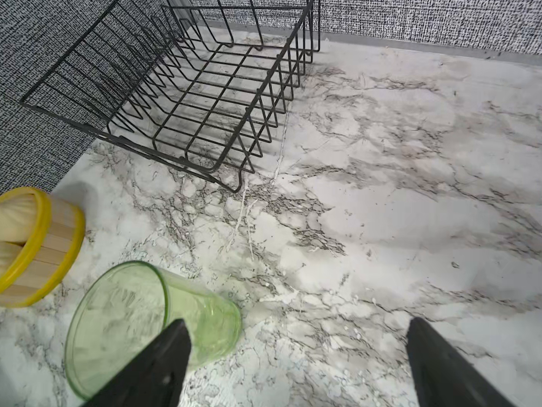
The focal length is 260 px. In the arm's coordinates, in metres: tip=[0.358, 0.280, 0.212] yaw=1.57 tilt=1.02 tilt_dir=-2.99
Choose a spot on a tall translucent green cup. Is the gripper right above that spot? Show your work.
Tall translucent green cup: at (123, 309)
Spot straight below the gripper: (345, 348)
Error right in the picture ≈ -0.168 m
Error up in the picture ≈ 0.022 m
Picture right, in the arm's axes = (cos(yaw), sin(yaw)) = (cos(1.57), sin(1.57)) = (0.001, 1.000)
Picture up, in the arm's axes = (-sin(yaw), cos(yaw)) = (-1.000, 0.001)
Move = error right · picture right + error up · picture up = -0.168 · (0.001, 1.000) + 0.022 · (-1.000, 0.001) = (-0.022, -0.168) m
Target = tip + move = (0.358, 0.280) + (-0.022, -0.168) = (0.336, 0.112) m
Distance to move = √((-0.022)² + (-0.168)²) = 0.169 m
Lined up (within 0.02 m)? 0.169 ≥ 0.02, so no
